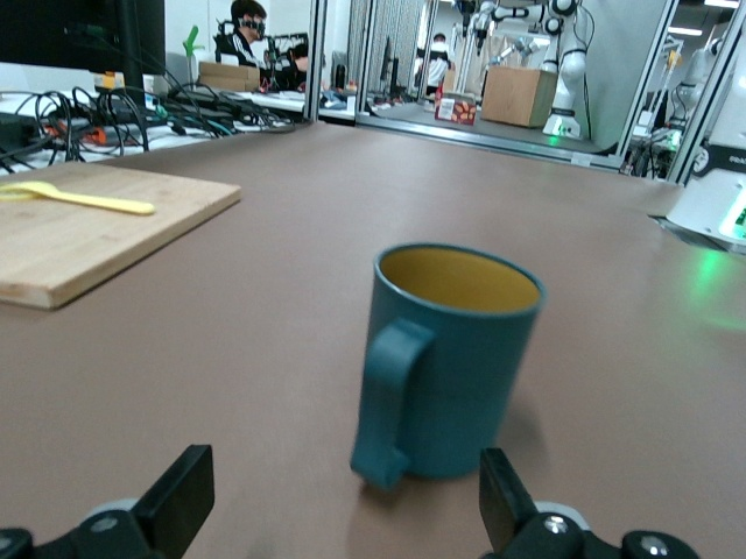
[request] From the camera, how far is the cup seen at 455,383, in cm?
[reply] Maybe 19.0 cm.
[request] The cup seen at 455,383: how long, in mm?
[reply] Approximately 115 mm.
